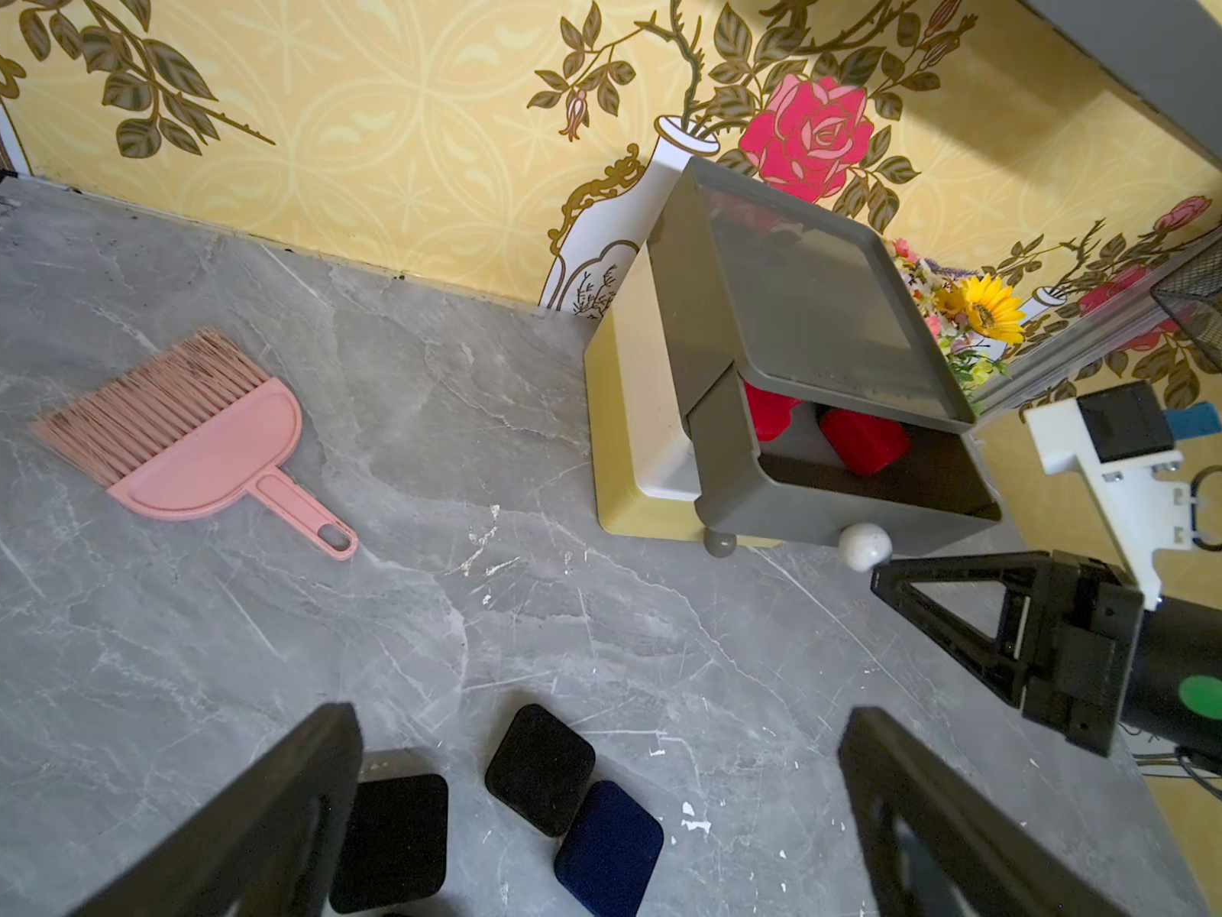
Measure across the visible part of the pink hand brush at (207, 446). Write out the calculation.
Real size ≈ 19.3 cm
Endpoints: (120, 377), (347, 558)
Size in the image = sqrt((347 - 120)^2 + (558 - 377)^2) = 290 px
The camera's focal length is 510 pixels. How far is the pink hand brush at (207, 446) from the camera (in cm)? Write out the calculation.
Depth = focal length * real size / size in the image = 510 * 19.3 / 290 = 33.9 cm
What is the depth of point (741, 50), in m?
0.398
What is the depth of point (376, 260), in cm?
50.8
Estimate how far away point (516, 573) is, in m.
0.400
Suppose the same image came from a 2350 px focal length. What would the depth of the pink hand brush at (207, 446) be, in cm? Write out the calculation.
Depth = focal length * real size / size in the image = 2350 * 19.3 / 290 = 156.4 cm
